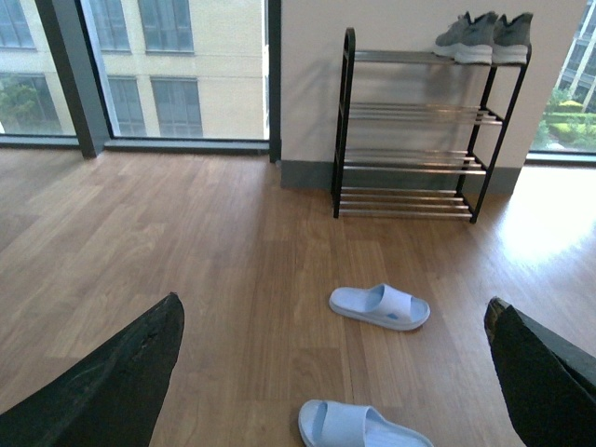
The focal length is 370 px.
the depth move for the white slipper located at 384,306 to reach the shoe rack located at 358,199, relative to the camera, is farther
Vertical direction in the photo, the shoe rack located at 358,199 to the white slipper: down.
